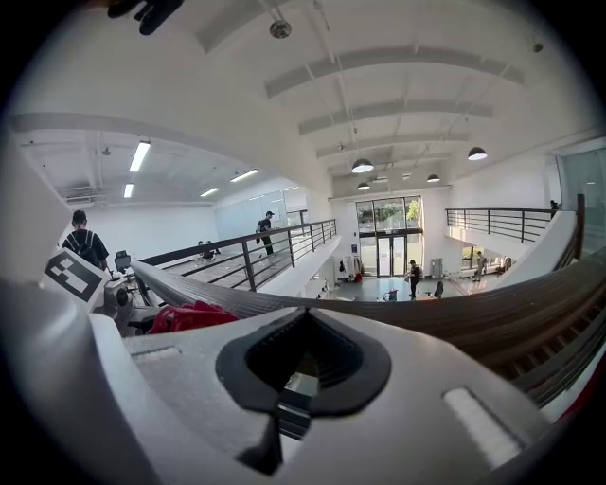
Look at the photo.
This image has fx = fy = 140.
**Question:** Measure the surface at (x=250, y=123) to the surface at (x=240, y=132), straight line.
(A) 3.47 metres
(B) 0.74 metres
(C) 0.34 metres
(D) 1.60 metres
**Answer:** C

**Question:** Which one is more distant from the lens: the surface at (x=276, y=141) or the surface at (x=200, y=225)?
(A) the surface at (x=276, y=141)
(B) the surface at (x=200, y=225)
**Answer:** B

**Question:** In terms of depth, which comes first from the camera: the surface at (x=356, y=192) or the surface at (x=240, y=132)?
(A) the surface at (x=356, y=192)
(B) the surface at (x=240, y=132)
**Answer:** B

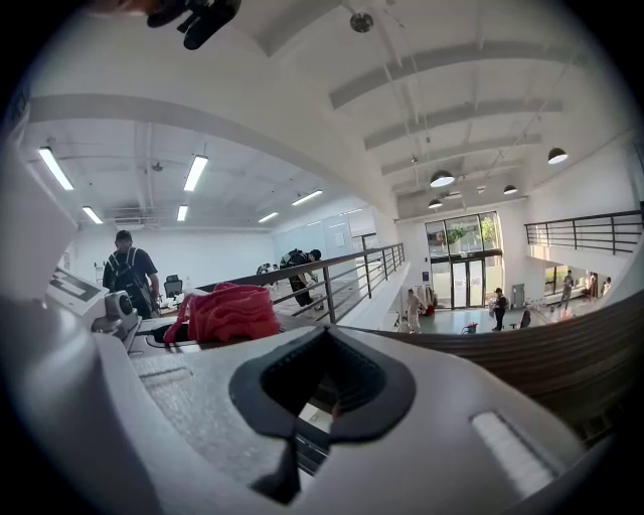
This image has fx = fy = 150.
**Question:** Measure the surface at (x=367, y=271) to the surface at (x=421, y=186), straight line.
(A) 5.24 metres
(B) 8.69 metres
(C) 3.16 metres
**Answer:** A

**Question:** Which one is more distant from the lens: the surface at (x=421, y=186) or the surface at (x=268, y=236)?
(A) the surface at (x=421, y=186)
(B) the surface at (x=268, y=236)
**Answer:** B

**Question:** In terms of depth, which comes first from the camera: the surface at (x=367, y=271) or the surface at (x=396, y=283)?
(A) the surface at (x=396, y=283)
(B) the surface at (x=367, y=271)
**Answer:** B

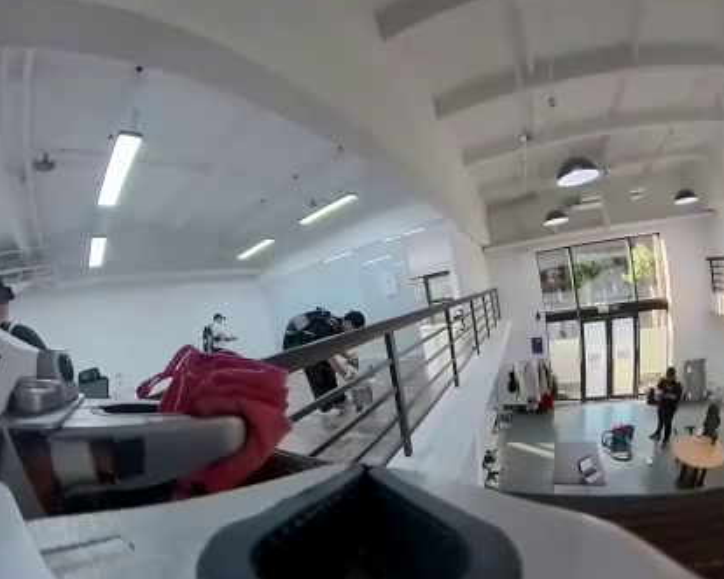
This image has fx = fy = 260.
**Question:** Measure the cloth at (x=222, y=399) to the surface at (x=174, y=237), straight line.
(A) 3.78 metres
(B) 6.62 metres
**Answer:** B

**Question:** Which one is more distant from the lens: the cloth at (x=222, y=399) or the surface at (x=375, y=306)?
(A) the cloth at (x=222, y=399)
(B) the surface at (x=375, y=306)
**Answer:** B

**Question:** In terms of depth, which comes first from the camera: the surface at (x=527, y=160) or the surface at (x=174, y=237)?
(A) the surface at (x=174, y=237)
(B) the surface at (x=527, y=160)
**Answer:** B

